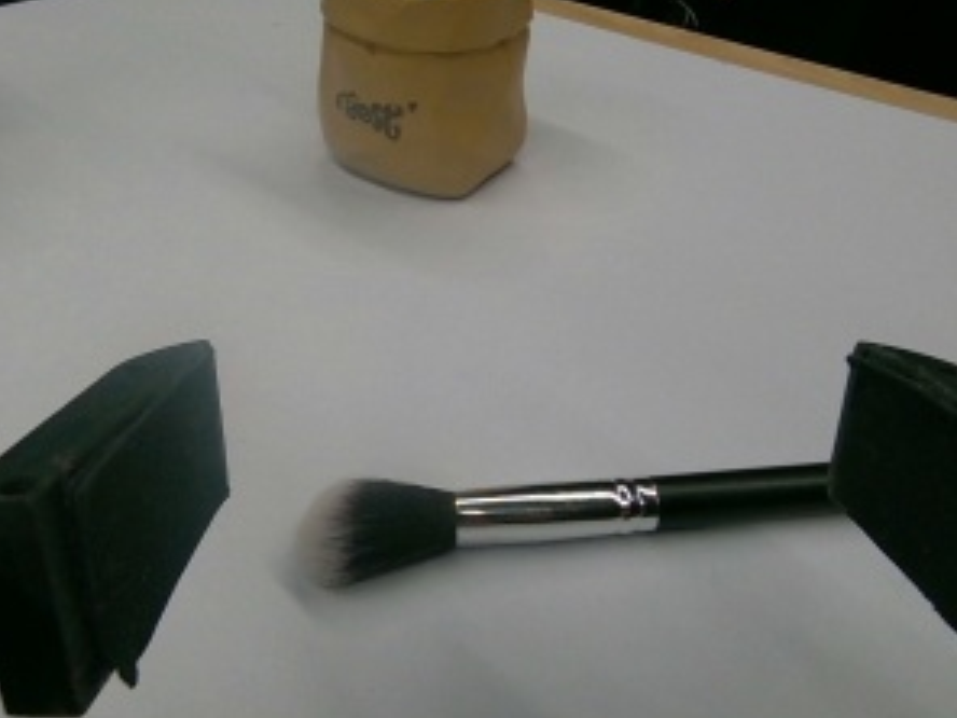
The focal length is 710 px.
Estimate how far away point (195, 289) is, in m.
0.234
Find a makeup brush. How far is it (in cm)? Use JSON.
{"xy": [383, 525], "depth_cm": 14.8}
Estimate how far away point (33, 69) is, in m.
0.377
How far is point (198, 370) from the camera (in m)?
0.086
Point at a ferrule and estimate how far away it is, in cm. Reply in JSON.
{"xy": [557, 512], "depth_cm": 15.4}
